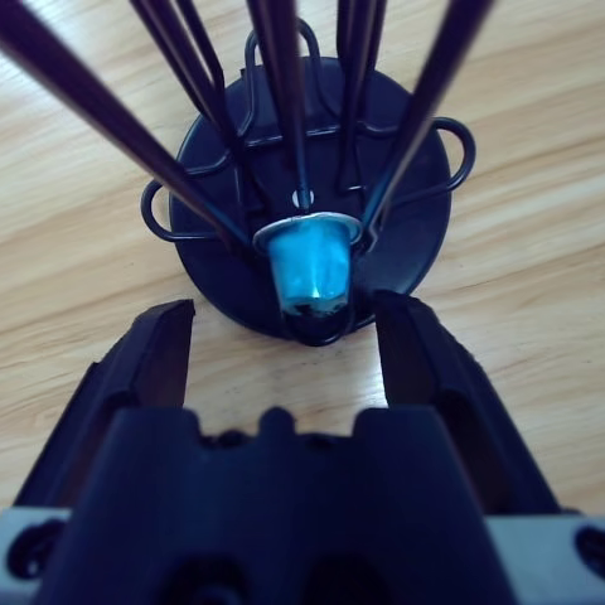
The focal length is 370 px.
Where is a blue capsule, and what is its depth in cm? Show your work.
Location: (308, 269)
Edge pixels: (302, 315), (308, 215)
Size in pixels = sqrt((308 - 302)**2 + (315 - 215)**2) = 100 px
Actual size ~ 3.0 cm
Distance = focal length * actual size / size in pixels = 370 * 3.0 / 100 = 11.1 cm
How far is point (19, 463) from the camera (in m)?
0.172
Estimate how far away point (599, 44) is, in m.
0.140
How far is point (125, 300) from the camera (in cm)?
16.5
